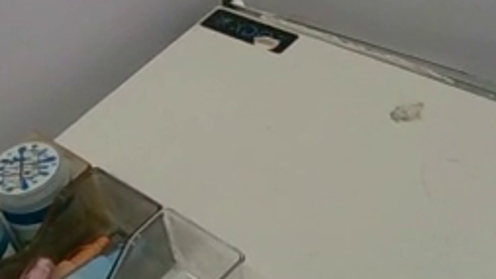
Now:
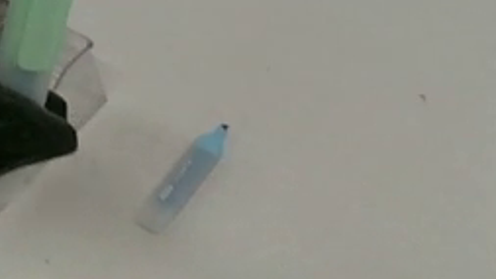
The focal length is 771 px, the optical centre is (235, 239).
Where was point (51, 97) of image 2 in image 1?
moved
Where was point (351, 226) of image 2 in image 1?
out of view
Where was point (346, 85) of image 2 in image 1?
out of view
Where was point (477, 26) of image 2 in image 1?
out of view
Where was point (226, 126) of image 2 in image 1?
out of view
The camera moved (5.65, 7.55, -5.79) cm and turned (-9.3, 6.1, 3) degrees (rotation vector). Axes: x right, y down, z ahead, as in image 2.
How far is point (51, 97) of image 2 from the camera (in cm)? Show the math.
Match in image 1: it moved, so can't triangulate
Estimated depth ≈ 34.4 cm
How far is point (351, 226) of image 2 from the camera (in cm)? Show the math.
Match in image 1: out of view, so can't triangulate
Estimated depth ≈ 54.5 cm
